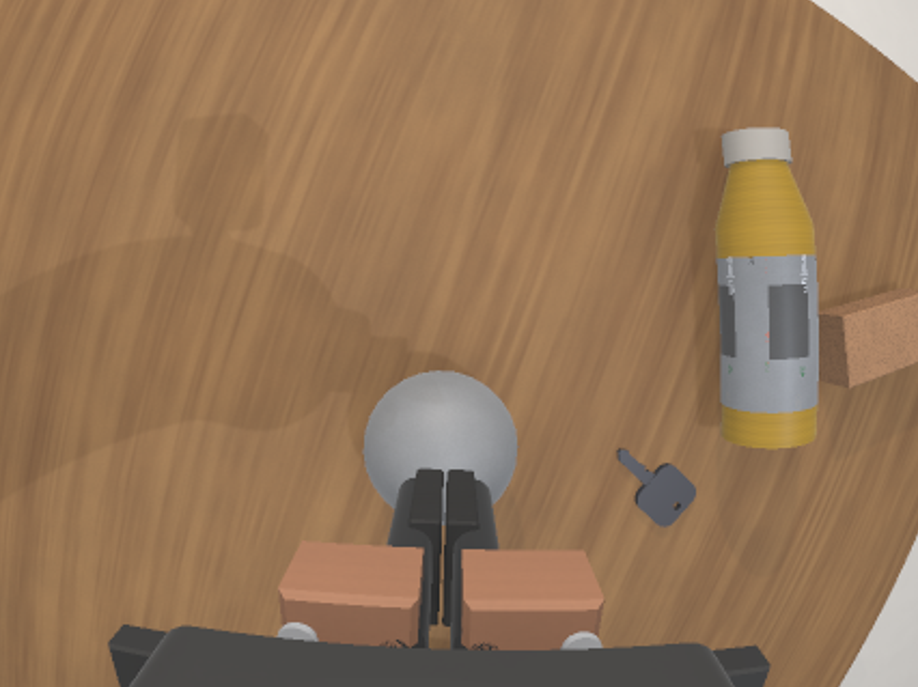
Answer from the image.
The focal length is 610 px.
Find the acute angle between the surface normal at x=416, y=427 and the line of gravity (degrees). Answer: around 36°
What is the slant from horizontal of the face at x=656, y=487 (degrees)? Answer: around 2°
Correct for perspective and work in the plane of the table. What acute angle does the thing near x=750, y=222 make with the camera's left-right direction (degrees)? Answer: around 85°
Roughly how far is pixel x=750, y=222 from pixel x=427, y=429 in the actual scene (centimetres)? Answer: around 14.8 centimeters
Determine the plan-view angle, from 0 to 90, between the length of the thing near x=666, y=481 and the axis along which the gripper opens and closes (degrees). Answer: around 40°
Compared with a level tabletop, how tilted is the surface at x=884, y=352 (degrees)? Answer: around 0°
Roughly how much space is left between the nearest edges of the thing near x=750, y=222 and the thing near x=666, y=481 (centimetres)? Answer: around 2.5 centimeters
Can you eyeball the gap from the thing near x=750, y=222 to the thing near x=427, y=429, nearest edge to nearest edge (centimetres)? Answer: around 9.5 centimeters
